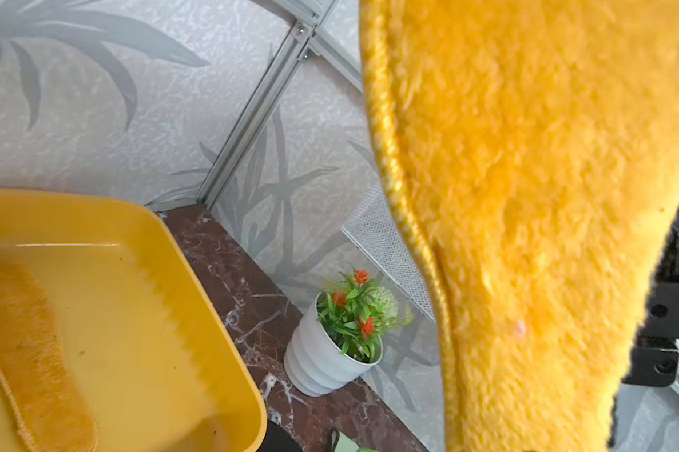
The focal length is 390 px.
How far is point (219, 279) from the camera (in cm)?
64.8
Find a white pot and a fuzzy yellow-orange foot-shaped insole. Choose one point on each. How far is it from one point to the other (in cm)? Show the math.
White pot: pixel (321, 369), depth ≈ 54.9 cm
Fuzzy yellow-orange foot-shaped insole: pixel (4, 310), depth ≈ 39.2 cm
Offset in the image plane ≈ 33.7 cm
Depth offset = 54.9 - 39.2 = 15.7 cm
Straight-line distance = √(offset in the image plane² + depth offset²) = √(33.7² + 15.7²) = 37.2 cm
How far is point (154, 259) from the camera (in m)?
0.54
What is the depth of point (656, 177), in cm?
9.2
